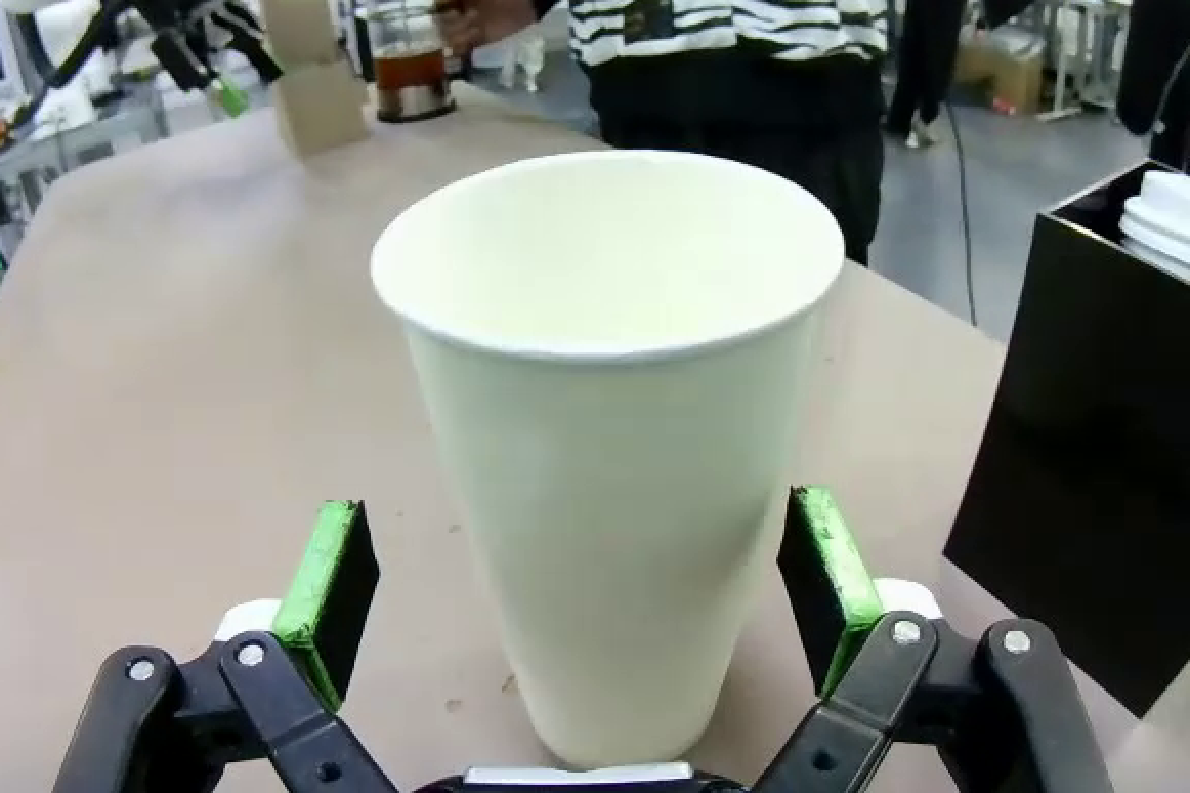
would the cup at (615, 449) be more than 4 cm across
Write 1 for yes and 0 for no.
1

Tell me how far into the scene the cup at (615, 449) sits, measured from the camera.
11.5 cm

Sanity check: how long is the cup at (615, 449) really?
12.1 cm

